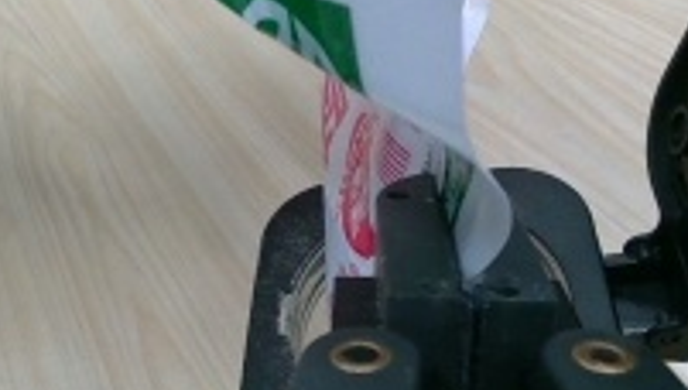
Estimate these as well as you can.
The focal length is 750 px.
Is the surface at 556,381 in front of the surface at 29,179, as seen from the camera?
yes
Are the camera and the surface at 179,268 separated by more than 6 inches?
yes
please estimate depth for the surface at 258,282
6.3 inches
